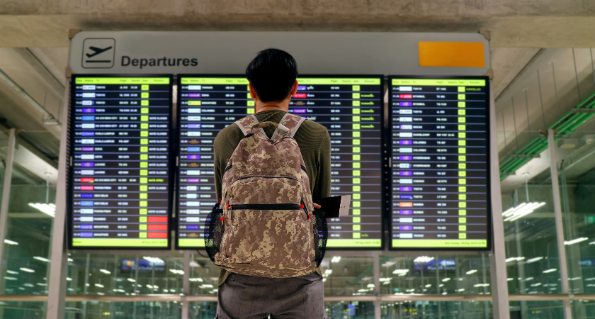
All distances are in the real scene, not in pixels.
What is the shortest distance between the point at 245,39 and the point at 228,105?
23.6 inches

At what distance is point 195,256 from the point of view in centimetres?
455

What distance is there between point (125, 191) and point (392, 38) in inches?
98.5

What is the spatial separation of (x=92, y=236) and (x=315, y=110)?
2006 millimetres

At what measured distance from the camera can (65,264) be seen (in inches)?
158

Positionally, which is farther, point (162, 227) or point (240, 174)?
point (162, 227)

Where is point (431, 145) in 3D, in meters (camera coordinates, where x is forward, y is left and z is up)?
(4.09, -1.07, 0.11)

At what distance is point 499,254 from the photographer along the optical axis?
13.2 feet

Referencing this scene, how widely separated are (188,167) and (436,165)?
1971 millimetres

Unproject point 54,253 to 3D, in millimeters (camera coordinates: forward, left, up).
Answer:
(3947, 1874, -725)

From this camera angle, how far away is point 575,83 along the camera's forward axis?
5.90 meters

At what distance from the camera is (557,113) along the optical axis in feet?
20.1

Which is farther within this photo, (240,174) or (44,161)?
(44,161)

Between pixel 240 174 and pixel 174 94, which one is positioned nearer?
pixel 240 174

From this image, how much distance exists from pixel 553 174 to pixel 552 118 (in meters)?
0.68

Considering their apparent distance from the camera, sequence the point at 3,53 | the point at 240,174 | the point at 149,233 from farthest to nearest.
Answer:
the point at 3,53 → the point at 149,233 → the point at 240,174

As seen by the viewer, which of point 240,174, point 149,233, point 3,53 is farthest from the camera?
point 3,53

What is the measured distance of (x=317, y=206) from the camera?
69.1 inches

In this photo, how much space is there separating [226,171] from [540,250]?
17.4ft

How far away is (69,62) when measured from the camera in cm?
420

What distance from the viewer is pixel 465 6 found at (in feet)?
13.8

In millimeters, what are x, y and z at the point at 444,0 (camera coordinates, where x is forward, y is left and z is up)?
(4223, -1215, 1314)

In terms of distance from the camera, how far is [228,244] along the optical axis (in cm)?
161
